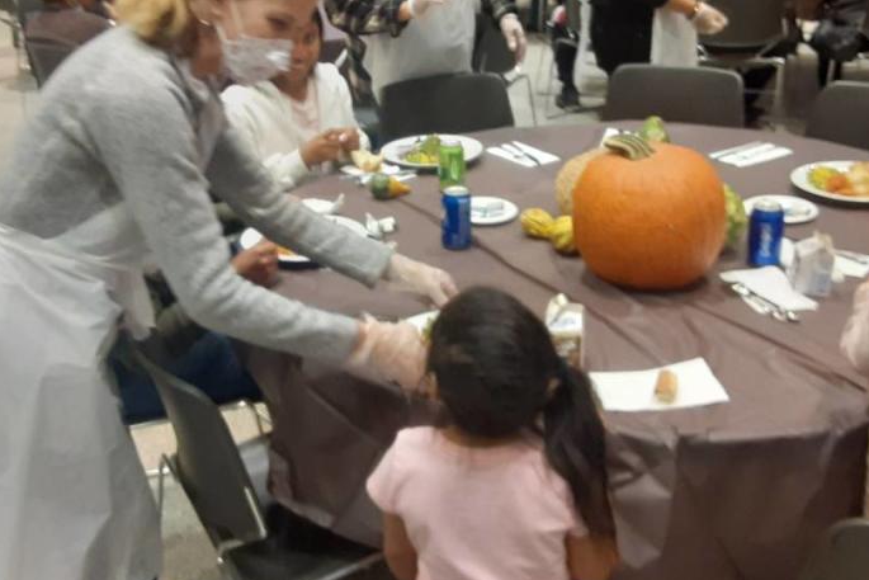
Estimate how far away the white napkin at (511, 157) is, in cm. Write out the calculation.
Edge pixels: (488, 147), (534, 166)
Real size ≈ 14.0 cm
Size in pixels = √((534 − 488)² + (166 − 147)²) = 50 px
Focal length ≈ 970 px
Distance from the camera = focal length × real size / size in pixels = 970 × 14.0 / 50 = 271.6 cm
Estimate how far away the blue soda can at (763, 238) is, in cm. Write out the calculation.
Edge pixels: (767, 200), (764, 267)
Real size ≈ 13.6 cm
Size in pixels = √((767 − 764)² + (267 − 200)²) = 67 px
Distance from the camera = focal length × real size / size in pixels = 970 × 13.6 / 67 = 196.9 cm
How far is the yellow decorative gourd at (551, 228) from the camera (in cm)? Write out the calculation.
Edge pixels: (520, 224), (574, 237)
Real size ≈ 12.1 cm
Size in pixels = √((574 − 520)² + (237 − 224)²) = 56 px
Distance from the camera = focal length × real size / size in pixels = 970 × 12.1 / 56 = 209.6 cm
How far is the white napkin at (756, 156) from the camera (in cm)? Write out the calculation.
Edge pixels: (718, 161), (788, 147)
Real size ≈ 18.9 cm
Size in pixels = √((788 − 718)² + (161 − 147)²) = 71 px
Distance from the camera = focal length × real size / size in pixels = 970 × 18.9 / 71 = 258.2 cm
